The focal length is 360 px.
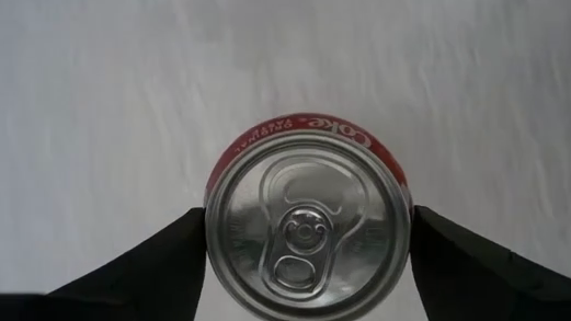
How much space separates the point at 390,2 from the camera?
0.198 m

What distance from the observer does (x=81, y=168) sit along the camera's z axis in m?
0.206

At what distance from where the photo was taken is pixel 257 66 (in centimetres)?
20.1

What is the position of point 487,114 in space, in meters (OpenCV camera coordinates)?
(0.112, -0.026, 0.202)

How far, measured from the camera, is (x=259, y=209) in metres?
0.098

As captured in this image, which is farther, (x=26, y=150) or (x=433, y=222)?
(x=26, y=150)

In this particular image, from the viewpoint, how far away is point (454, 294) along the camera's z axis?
0.076 meters

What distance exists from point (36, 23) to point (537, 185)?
0.998ft

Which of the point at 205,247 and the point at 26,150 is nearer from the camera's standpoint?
the point at 205,247

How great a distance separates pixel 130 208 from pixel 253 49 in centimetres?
11.9

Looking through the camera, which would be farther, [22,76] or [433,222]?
[22,76]

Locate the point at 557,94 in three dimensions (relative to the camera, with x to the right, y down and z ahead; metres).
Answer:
(0.149, -0.036, 0.201)

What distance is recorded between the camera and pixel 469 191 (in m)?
0.205

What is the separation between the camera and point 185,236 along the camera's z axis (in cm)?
8.4

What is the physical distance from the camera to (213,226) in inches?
3.85

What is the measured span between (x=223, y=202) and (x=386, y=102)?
13.5 centimetres

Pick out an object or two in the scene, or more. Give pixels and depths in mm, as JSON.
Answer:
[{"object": "upright red can", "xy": [309, 221], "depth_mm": 97}]
